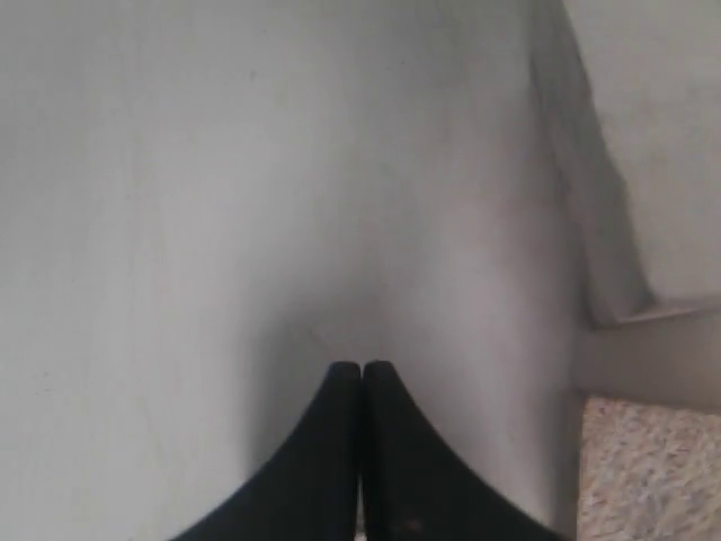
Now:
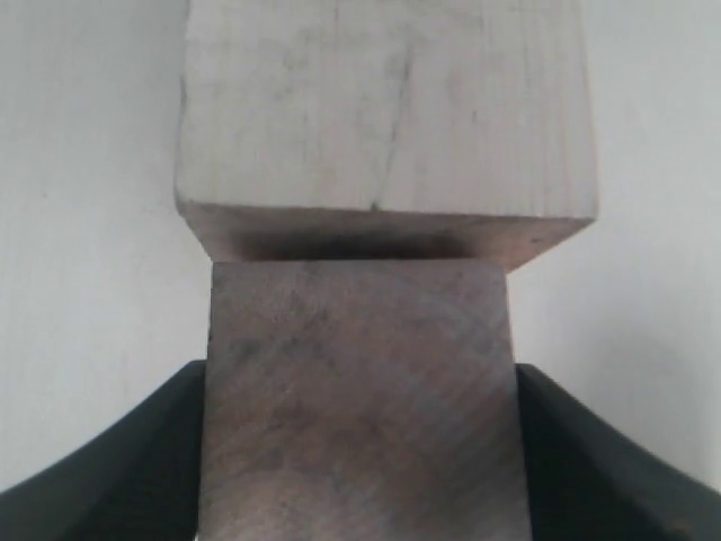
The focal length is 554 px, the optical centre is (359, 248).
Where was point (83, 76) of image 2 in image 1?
[379, 147]
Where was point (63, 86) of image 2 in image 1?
[365, 163]
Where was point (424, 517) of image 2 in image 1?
on the gripper
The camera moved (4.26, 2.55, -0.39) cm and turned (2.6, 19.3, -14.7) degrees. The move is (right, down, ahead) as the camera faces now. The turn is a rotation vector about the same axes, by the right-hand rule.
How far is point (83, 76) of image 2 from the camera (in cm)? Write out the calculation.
In image 1: (379, 147)
Lens distortion: small
Corrected for the turn = (379, 147) rotated by (-2.6, -19.3, 14.7) degrees = (213, 154)
Parallax in x = 213 − 83 = 130 px
Pixels from centre = 213 − 359 = -146 px
Depth = (focal length × move right − pixels from centre × move ahead) / parallax = (554 × 4.26 − (-146) × (-0.39)) / 130 = (2360.04 − 56.94) / 130 = 2303.1 / 130 = 17.7 cm
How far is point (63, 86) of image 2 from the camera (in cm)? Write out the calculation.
In image 1: (365, 163)
Lens distortion: small
Corrected for the turn = (365, 163) rotated by (-2.6, -19.3, 14.7) degrees = (194, 165)
Parallax in x = 194 − 63 = 131 px
Pixels from centre = 194 − 359 = -165 px
Depth = (focal length × move right − pixels from centre × move ahead) / parallax = (554 × 4.26 − (-165) × (-0.39)) / 131 = (2360.04 − 64.35) / 131 = 2295.69 / 131 = 17.5 cm
